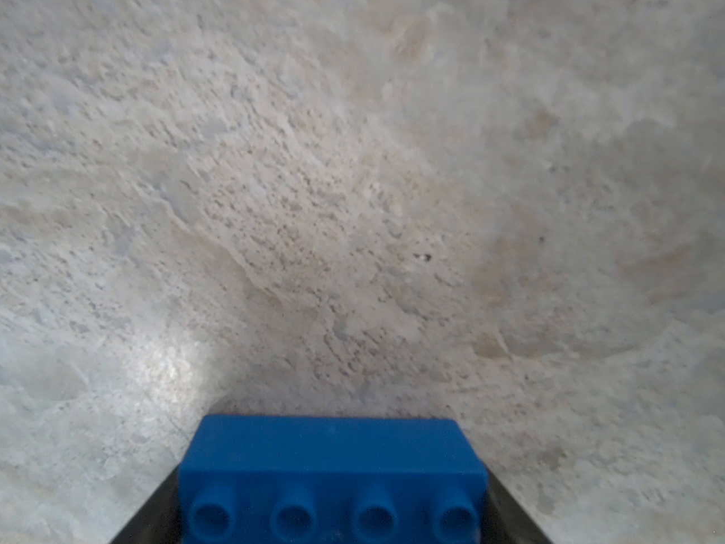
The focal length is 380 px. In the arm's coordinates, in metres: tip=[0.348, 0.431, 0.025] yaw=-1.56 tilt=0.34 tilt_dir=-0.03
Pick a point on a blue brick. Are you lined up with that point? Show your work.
Blue brick: at (308, 497)
Spot straight below the gripper: (326, 475)
Gap right in the picture: about -0.004 m
Gap up in the picture: about 0.009 m (as if seen from straight overhead; perspective puts the point's pixel below the landing spot)
Picture right, in the arm's axes = (cos(yaw), sin(yaw)) = (cos(-1.56), sin(-1.56)) = (0.011, -1.000)
Picture up, in the arm's axes = (-sin(yaw), cos(yaw)) = (1.000, 0.011)
Move = gap right * picture right + gap up * picture up = -0.004 * (0.011, -1.000) + 0.009 * (1.000, 0.011) = (0.009, 0.004) m
Target = tip + move = (0.348, 0.431) + (0.009, 0.004) = (0.357, 0.435) m
Length of the move = sqrt(0.009^2 + 0.004^2) = 0.010 m
Lined up (within 0.02 m)? 0.010 < 0.02, so yes
